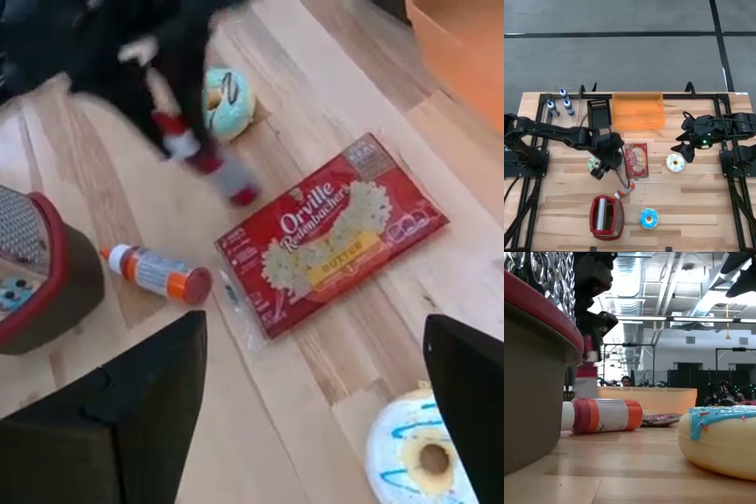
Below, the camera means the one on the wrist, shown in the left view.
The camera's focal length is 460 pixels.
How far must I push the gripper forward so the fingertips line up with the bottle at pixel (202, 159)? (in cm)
I'd say 24.4cm.
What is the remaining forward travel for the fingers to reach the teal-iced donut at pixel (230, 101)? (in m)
Approx. 0.357m.
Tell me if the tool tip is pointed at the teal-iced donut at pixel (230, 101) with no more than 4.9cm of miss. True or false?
false
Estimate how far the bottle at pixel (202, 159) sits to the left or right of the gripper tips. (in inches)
It's 2.5in to the left.
